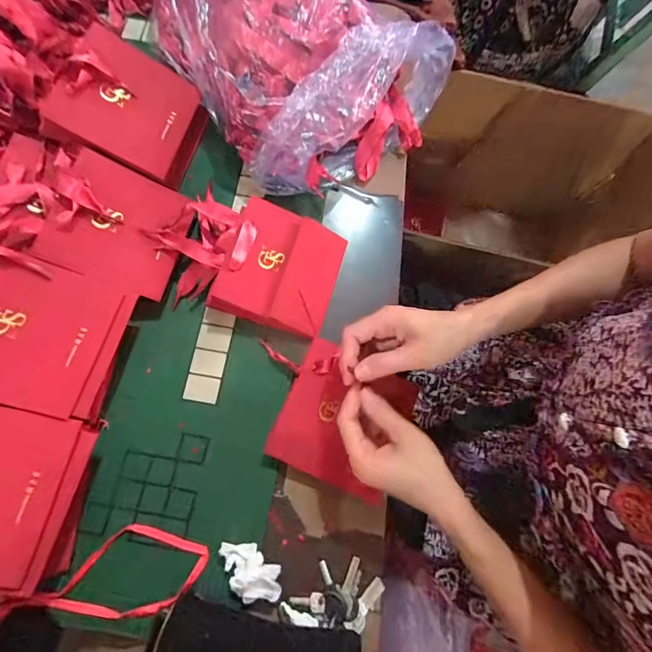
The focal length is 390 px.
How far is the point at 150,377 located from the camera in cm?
44.7

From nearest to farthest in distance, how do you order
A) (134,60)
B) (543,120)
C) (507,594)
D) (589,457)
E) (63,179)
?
(589,457) < (507,594) < (63,179) < (134,60) < (543,120)

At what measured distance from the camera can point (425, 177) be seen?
0.952 m

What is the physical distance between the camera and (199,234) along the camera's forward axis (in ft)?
1.545

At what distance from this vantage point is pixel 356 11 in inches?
17.50

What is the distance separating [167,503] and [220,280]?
24.9cm

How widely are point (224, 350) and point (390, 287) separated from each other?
267mm

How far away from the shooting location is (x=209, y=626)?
15.36 inches

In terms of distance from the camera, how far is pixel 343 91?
448 mm

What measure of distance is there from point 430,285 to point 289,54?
37.7cm

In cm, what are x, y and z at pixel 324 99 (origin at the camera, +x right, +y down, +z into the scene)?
(-0.3, -27.0, 44.0)

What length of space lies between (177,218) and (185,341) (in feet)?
0.499

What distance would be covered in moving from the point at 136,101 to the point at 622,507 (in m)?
0.596

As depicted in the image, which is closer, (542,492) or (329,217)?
(542,492)

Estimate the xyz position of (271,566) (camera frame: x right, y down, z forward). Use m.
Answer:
(-0.057, 0.247, 0.415)

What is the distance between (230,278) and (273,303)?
0.058m

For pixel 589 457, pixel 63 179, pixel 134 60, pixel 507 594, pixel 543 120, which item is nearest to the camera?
pixel 589 457

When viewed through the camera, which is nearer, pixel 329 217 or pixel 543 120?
pixel 329 217

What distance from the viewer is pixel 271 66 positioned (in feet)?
1.454

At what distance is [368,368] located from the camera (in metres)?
0.360

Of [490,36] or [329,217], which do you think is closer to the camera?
[329,217]

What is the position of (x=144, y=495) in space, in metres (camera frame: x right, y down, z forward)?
(-0.198, 0.182, 0.422)

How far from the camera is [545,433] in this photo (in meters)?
0.348
